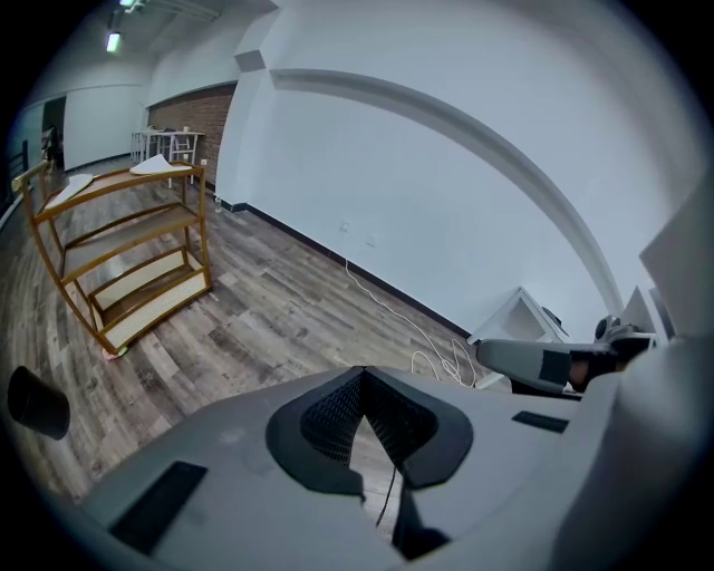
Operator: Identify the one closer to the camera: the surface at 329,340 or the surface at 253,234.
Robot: The surface at 329,340.
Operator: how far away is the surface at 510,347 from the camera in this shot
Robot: Roughly 10.0 cm.
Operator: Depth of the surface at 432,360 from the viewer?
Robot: Roughly 114.9 cm.
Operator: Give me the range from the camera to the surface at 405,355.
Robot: Roughly 109.5 cm.
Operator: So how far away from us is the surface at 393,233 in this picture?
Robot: Roughly 131.4 cm.
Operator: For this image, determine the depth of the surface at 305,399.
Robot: Roughly 6.5 cm.
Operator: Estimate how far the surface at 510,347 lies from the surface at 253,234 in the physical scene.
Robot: Roughly 177.2 cm.
